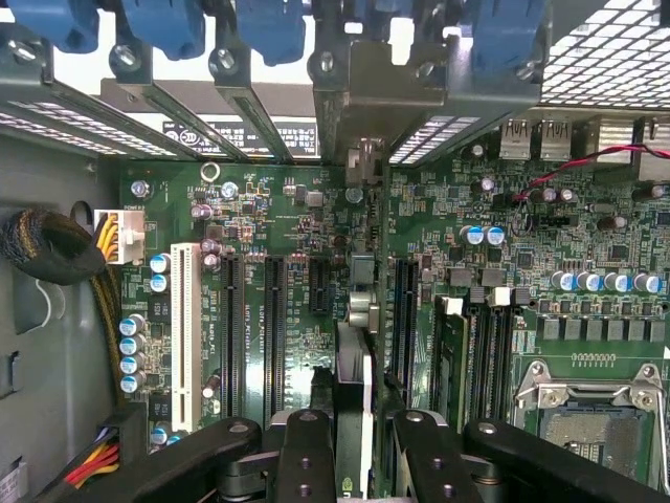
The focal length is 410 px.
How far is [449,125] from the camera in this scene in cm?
10.8

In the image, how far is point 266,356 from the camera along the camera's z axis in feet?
0.651

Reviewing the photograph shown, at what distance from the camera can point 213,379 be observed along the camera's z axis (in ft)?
0.642

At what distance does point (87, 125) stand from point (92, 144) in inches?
1.31

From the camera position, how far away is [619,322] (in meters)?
0.193

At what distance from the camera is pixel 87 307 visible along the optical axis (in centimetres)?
18.1

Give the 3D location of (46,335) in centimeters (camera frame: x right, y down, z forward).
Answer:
(-11.1, 3.1, 15.7)

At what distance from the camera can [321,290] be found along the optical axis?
0.194m

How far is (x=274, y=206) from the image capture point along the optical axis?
0.194 metres

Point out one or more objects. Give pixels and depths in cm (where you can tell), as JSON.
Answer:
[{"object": "motherboard", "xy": [284, 210], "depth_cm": 19.4}, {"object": "gpu", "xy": [353, 409]}]

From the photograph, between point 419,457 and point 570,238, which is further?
point 570,238

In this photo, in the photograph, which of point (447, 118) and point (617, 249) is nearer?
point (447, 118)

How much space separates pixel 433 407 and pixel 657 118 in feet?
0.508

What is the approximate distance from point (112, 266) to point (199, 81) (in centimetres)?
13.2

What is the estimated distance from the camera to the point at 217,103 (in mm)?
103

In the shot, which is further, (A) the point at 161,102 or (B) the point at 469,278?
(B) the point at 469,278

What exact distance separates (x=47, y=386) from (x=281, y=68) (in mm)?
152

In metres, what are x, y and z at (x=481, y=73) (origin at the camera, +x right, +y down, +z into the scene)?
(0.030, -0.037, 0.084)
